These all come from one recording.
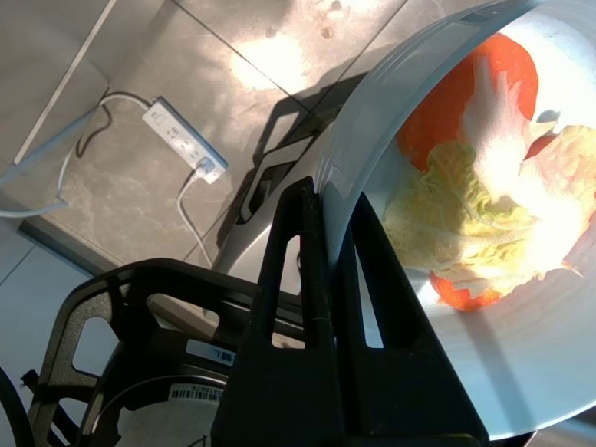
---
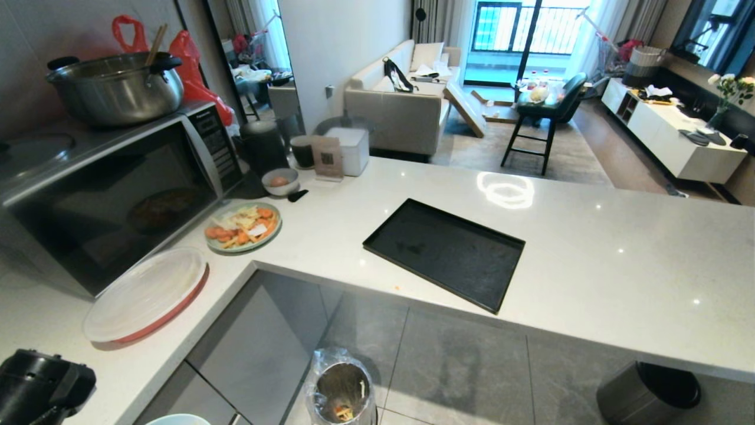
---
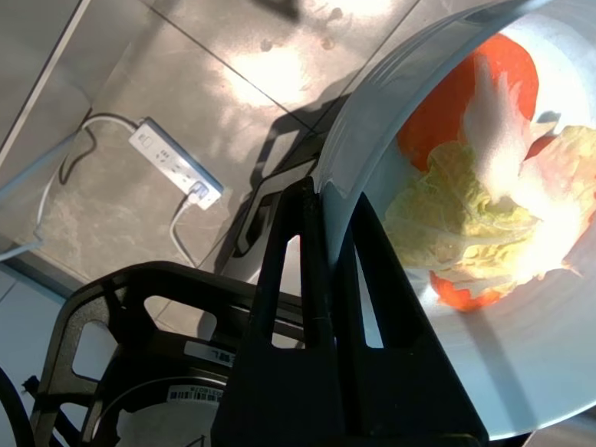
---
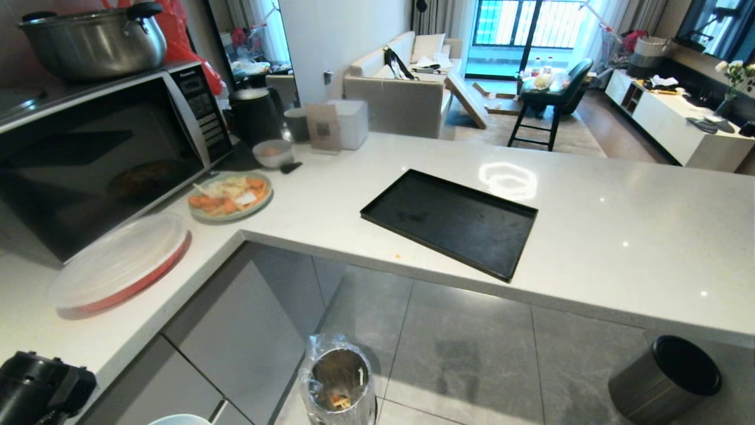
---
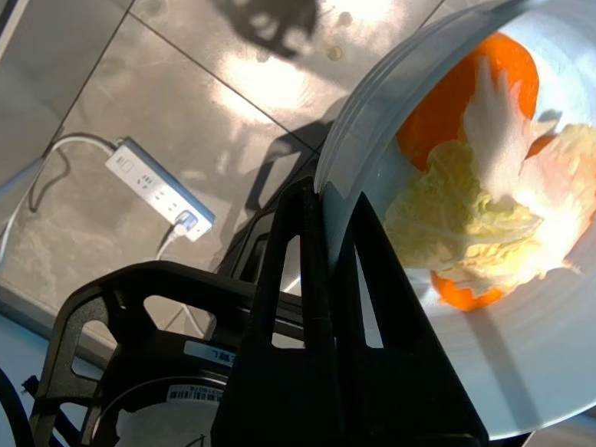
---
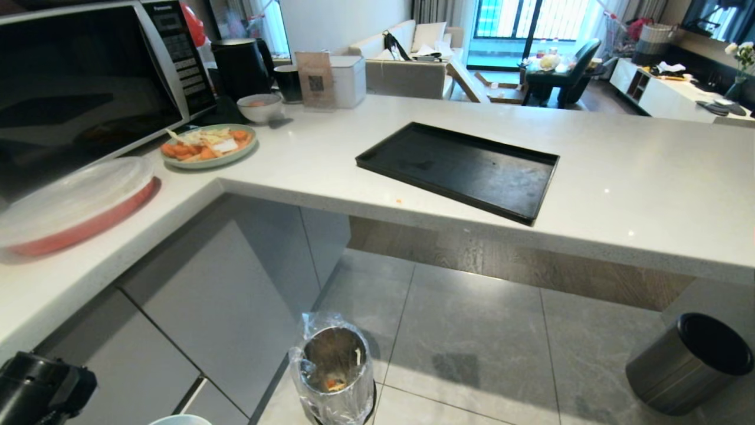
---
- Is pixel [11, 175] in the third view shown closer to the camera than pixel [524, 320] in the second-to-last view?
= No
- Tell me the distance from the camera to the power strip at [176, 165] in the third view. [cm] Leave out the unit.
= 98.1
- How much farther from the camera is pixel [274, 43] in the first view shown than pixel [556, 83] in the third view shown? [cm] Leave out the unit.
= 80.5
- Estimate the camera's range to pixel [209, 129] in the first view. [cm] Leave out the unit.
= 108.0
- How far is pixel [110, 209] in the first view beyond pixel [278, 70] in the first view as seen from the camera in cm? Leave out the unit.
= 15.8
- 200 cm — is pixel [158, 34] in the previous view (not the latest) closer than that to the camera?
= Yes
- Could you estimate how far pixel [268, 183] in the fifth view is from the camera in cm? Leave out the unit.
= 88.2
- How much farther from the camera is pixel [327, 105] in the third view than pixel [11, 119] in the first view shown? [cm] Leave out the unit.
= 43.3
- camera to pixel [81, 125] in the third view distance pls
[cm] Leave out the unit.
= 96.0
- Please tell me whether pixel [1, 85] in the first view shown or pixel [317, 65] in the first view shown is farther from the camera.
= pixel [317, 65] in the first view shown
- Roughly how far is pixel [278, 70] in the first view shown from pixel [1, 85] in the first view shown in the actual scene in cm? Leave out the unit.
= 65.8
